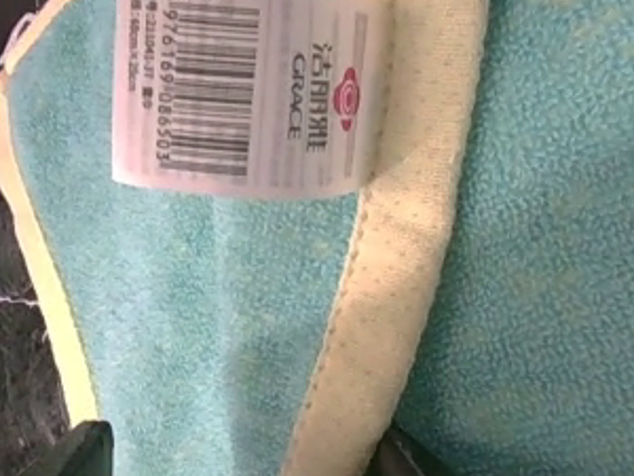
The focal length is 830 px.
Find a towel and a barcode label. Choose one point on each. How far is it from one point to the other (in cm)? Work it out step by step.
Towel: pixel (241, 335), depth ≈ 16.4 cm
Barcode label: pixel (246, 96), depth ≈ 11.4 cm
Difference across the image ≈ 3.3 cm
Depth difference = 16.4 − 11.4 = 5.0 cm
Distance = √(difference across the image² + depth difference²) = √(3.3² + 5.0²) = 6.0 cm
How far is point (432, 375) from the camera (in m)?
0.140
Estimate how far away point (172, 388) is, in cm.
19.0
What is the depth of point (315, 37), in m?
0.115
